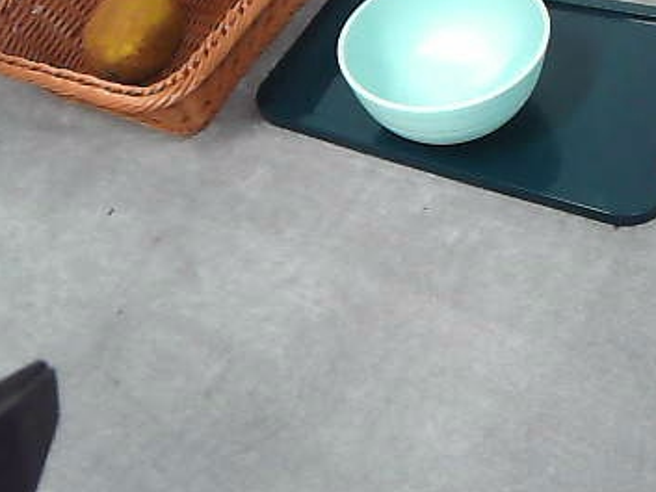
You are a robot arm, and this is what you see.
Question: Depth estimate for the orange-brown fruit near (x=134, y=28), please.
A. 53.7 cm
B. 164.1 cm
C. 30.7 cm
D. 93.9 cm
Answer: A.

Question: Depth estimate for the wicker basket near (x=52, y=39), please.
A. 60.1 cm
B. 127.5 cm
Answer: A.

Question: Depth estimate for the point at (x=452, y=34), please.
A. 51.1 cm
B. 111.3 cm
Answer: A.

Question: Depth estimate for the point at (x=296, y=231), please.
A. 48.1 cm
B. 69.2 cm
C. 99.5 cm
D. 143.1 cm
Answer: A.

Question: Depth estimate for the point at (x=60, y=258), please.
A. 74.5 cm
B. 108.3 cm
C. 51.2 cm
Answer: C.

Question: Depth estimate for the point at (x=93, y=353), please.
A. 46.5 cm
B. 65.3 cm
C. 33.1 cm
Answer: A.

